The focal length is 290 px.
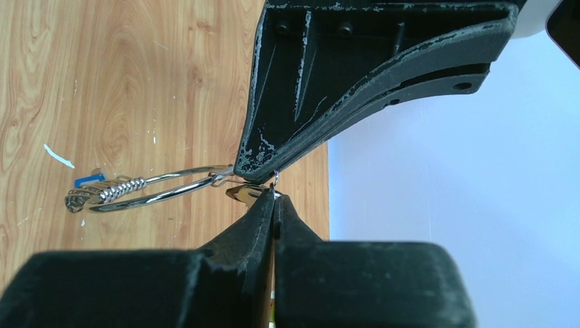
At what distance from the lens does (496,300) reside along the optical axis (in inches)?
22.48

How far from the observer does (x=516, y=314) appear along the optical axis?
55.3 centimetres

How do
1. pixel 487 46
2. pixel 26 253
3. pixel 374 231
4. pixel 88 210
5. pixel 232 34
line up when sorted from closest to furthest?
pixel 487 46, pixel 26 253, pixel 88 210, pixel 232 34, pixel 374 231

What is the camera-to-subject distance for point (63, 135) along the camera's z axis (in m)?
0.297

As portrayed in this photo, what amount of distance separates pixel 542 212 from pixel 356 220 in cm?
36.7

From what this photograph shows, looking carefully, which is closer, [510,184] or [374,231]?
[510,184]

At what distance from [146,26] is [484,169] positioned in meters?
0.666

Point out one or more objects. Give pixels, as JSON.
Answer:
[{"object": "keyring", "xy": [275, 180]}, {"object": "blue tag", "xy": [89, 180]}, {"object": "coiled sleeve", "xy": [123, 189]}]

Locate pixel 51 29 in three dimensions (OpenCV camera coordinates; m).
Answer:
(-0.239, -0.135, 0.295)

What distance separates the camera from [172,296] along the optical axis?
3.1 centimetres

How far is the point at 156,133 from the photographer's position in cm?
38.1

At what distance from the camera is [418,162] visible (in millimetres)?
679

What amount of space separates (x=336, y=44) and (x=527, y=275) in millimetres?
659

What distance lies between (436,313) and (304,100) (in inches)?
4.42

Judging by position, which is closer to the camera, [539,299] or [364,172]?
[539,299]

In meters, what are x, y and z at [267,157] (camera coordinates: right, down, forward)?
(-0.009, -0.002, 0.135)

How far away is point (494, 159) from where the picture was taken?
599 mm

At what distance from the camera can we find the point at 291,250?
0.034m
